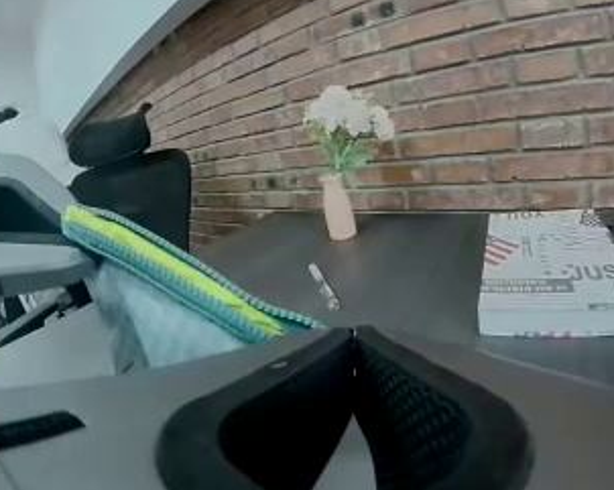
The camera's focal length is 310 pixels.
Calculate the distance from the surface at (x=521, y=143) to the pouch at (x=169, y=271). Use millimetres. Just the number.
577
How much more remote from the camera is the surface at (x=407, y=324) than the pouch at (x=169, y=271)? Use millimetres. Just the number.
208
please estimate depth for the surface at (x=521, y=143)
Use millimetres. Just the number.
450
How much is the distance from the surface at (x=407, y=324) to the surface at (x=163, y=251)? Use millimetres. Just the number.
288
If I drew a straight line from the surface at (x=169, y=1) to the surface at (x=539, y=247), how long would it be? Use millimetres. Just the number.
1102
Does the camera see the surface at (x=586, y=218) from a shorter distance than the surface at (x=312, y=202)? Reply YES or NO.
YES.
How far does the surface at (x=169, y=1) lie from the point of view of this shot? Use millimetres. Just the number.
719
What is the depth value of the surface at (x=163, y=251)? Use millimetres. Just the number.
147
